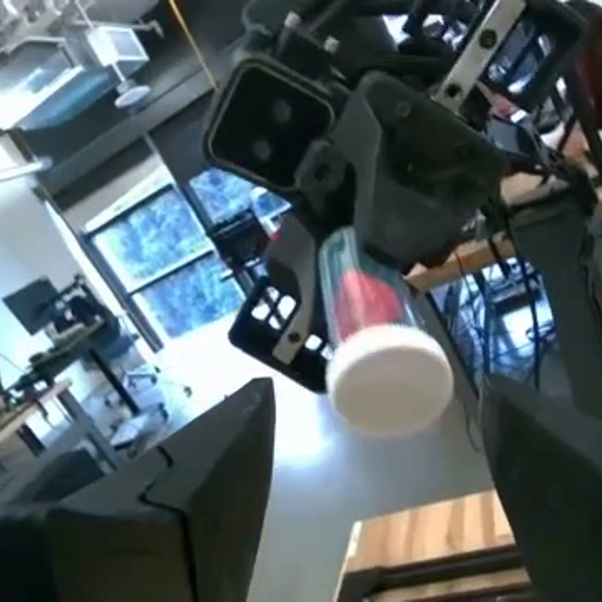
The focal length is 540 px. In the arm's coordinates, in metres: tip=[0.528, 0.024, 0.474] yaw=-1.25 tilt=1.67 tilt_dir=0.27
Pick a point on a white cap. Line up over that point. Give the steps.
White cap: pixel (388, 377)
Where the gripper would land: (376, 400)
Error right in the image ≈ 0.003 m
Error up in the image ≈ 0.003 m
Image right, in the arm's axes = (cos(yaw), sin(yaw)) = (cos(-1.25), sin(-1.25)) = (0.315, -0.949)
Image up, in the arm's axes = (-sin(yaw), cos(yaw)) = (0.949, 0.315)
Move = error right × image right + error up × image up = 0.003 × (0.315, -0.949) + 0.003 × (0.949, 0.315) = (0.004, -0.002) m
New position = tip + move = (0.528, 0.024) + (0.004, -0.002) = (0.532, 0.022) m
Length of the move = √(0.004² + (-0.002)²) = 0.004 m
Lined up before moving (within 0.02 m)? 0.004 < 0.02, so yes
